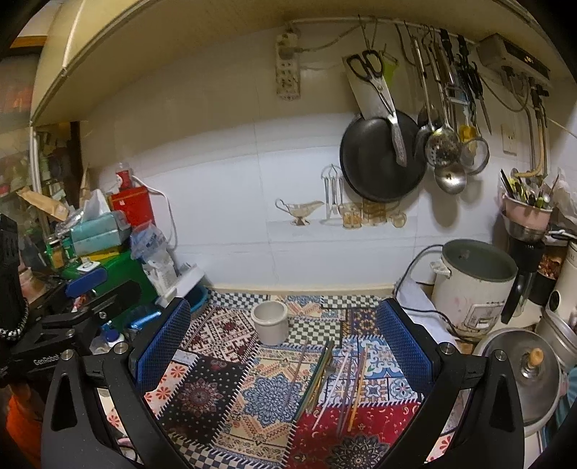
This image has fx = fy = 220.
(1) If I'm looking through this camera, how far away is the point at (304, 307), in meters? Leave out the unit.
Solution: 0.647
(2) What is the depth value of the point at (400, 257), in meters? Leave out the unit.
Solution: 0.592
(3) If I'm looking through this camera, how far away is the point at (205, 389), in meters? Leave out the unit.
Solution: 0.393
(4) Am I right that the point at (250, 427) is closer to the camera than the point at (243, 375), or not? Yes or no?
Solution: Yes.
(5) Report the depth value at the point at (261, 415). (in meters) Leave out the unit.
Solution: 0.334
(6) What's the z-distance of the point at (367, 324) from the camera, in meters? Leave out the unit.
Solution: 0.545
